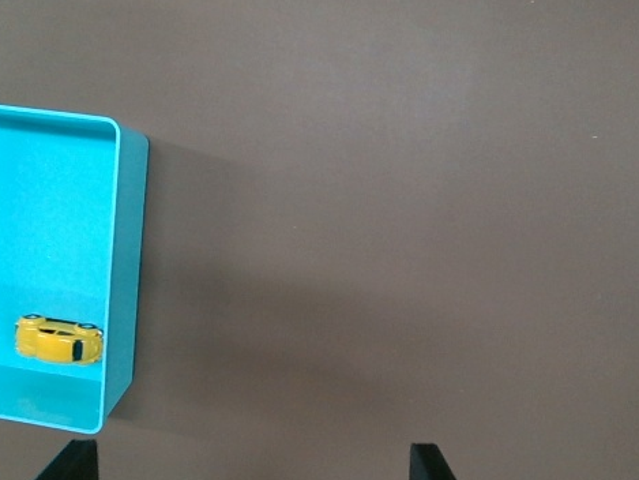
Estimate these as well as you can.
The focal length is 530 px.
- In this picture, how far from the camera is the surface at [468, 190]?
- 58.2 cm
- In this picture, how far from the camera is the surface at [579, 94]?
- 56.5 cm
- In this picture, how far from the camera is the surface at [511, 426]?
- 61.4 cm
- In this picture, how far from the camera is the surface at [632, 434]?
- 60.9 cm
- In this picture, how far from the camera is the surface at [391, 250]?
- 59.3 cm
- In this picture, how far from the camera is the surface at [68, 52]?
- 57.9 cm
- Tell me how far into the scene the surface at [538, 55] sits, measured from the camera.
- 56.2 cm
